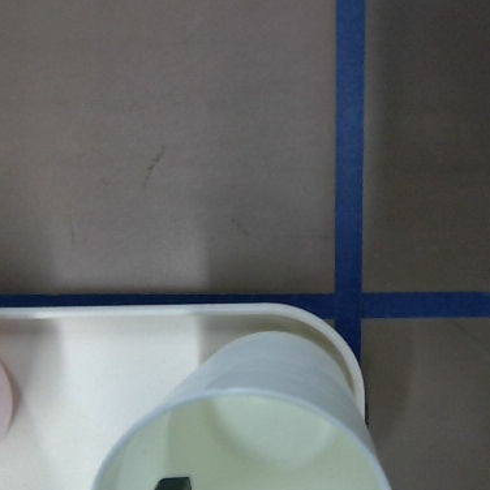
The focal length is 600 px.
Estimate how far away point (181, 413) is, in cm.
21.8
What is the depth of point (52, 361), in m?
0.225
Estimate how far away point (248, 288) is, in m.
0.221
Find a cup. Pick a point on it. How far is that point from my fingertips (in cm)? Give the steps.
Where the fingertips would meet: pixel (382, 489), depth ≈ 16.0 cm
Cup: pixel (263, 429), depth ≈ 23.1 cm
Forward = object depth − fingertip depth = 23.1 − 16.0 = 7.1 cm
Right of the fingertips ≈ -4.0 cm
Down from the fingertips ≈ 0.3 cm
Distance = √(forward² + right² + down²) = √(7.1² + (-4.0)² + 0.3²) = 8.2 cm
